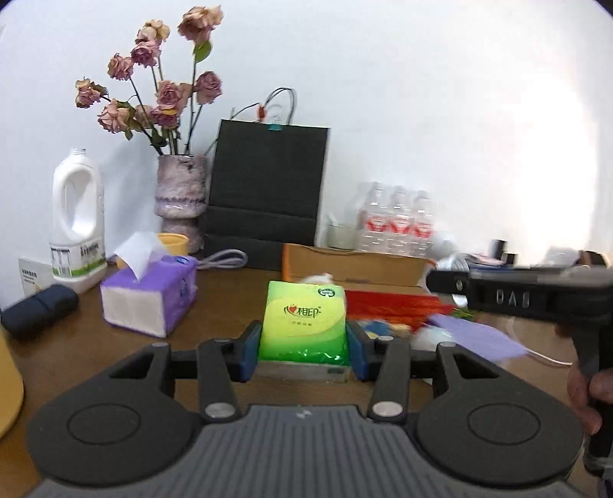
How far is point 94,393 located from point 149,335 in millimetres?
310

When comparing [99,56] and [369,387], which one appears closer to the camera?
[369,387]

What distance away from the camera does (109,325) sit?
0.316 metres

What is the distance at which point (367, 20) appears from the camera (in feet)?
1.896

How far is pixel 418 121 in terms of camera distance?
2.159 ft

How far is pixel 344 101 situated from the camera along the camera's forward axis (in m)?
0.649

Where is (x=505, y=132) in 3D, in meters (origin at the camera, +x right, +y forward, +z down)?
(0.608, 0.651, -0.377)

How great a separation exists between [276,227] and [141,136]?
492 millimetres

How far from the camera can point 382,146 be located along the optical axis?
68.0 centimetres

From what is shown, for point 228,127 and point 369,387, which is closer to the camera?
point 369,387

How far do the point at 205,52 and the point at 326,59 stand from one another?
0.353 metres

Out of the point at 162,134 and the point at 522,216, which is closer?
the point at 162,134

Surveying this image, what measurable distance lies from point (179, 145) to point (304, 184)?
32.3 cm

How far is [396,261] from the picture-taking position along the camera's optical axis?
0.616m

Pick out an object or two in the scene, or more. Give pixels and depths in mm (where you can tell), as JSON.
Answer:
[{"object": "green tissue pack", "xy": [305, 320], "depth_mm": 146}, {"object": "black paper bag", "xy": [268, 192], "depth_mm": 606}, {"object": "yellow cup", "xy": [174, 243]}, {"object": "purple tissue box", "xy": [153, 299], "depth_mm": 305}, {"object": "brown table", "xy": [215, 307], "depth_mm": 430}, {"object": "white jug", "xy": [79, 218], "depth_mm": 379}]

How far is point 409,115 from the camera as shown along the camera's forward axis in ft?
2.148

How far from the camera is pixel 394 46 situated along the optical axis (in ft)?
1.966

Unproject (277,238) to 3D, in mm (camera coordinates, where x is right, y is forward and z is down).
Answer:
(-61, 627, -41)
